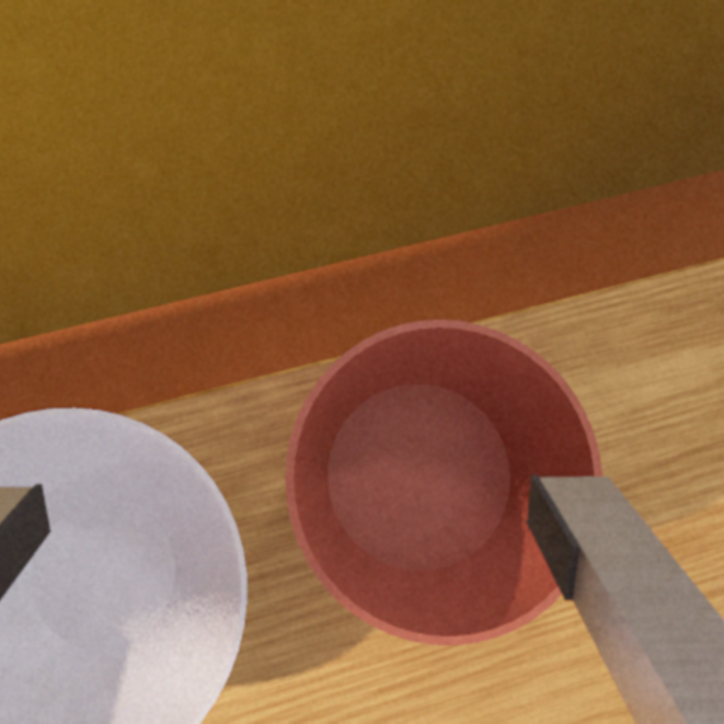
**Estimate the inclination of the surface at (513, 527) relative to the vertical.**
20 degrees

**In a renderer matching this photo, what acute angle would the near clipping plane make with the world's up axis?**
79 degrees

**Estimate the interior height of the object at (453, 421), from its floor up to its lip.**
0.069 m

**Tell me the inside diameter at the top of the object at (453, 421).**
0.126 m

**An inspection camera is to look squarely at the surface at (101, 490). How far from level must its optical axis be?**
48 degrees

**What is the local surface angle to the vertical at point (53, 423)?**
16 degrees

